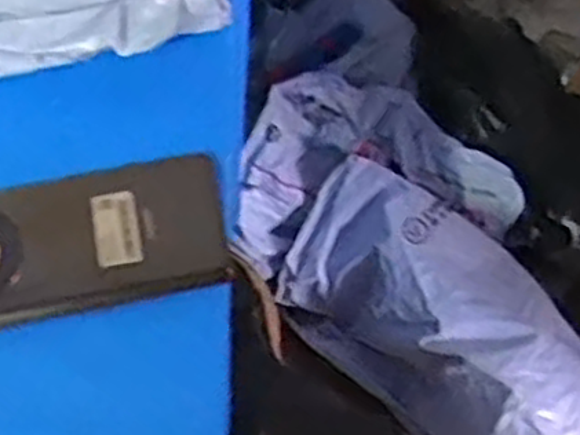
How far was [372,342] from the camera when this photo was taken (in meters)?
1.01

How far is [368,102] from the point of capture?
1.04m

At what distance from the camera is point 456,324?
0.93m

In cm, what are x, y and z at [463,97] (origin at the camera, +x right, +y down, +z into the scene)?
(19.8, -13.8, 106.2)

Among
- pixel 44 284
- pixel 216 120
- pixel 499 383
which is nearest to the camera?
pixel 44 284

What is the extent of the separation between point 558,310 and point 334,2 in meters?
0.42

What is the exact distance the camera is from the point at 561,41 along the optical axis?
1193mm

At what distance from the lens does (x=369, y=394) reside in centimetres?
104.0

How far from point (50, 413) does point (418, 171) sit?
655 millimetres

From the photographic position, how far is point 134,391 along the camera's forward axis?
0.45m

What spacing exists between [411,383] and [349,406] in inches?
3.45

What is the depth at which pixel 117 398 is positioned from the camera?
446 millimetres

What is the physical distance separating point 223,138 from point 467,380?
14.66 inches

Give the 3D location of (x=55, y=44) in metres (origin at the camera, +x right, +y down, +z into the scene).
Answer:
(-0.128, -0.094, 0.500)

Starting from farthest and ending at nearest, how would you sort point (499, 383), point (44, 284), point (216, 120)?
point (499, 383)
point (216, 120)
point (44, 284)

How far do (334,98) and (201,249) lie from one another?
0.57 meters

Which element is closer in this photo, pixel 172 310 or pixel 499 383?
pixel 172 310

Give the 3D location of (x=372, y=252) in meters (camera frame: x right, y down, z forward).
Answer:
(0.085, 0.036, 0.956)

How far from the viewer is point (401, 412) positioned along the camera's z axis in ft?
3.31

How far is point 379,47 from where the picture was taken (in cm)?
105.9

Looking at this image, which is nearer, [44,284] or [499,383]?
[44,284]

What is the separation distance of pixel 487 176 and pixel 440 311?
0.555ft

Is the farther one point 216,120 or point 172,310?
point 216,120
